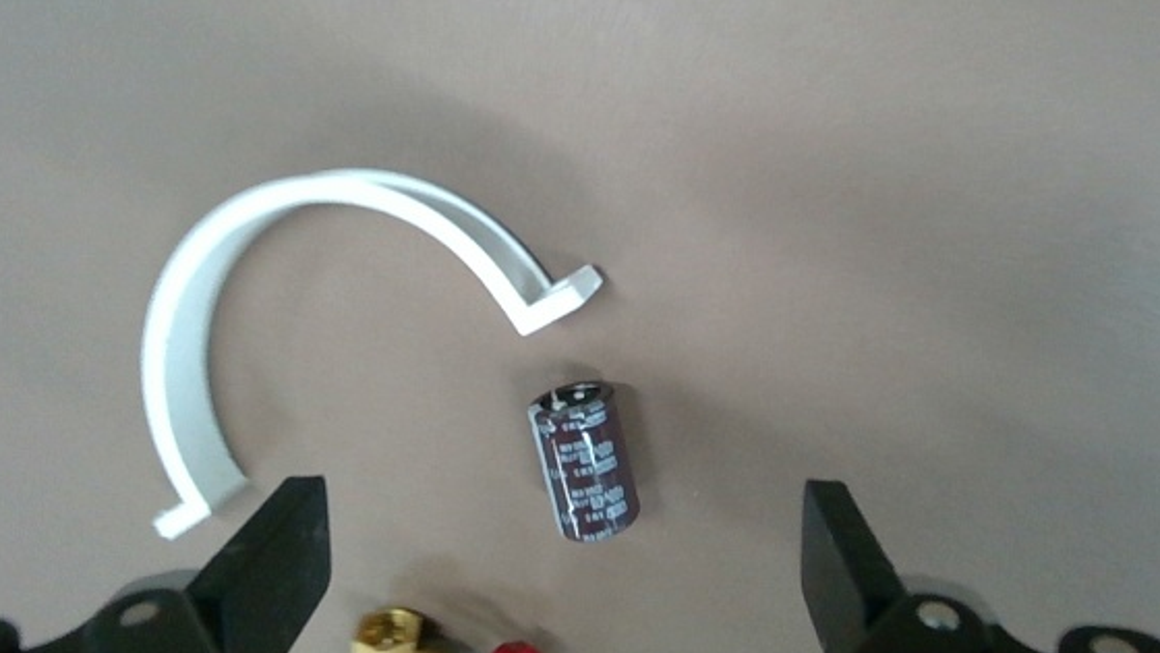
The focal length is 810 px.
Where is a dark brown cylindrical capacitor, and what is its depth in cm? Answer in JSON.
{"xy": [574, 419], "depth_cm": 26.4}
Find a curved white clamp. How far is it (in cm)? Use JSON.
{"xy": [206, 475], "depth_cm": 30.7}
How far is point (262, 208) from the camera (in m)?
0.279
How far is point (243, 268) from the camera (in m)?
0.307
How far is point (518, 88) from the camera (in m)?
0.274
